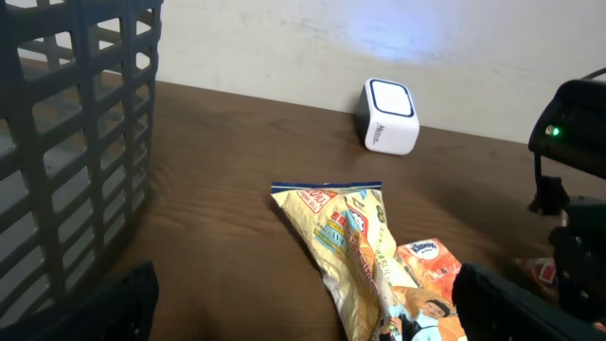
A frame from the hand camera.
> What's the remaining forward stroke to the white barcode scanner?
about 16.5 inches
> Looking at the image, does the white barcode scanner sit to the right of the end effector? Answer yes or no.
yes
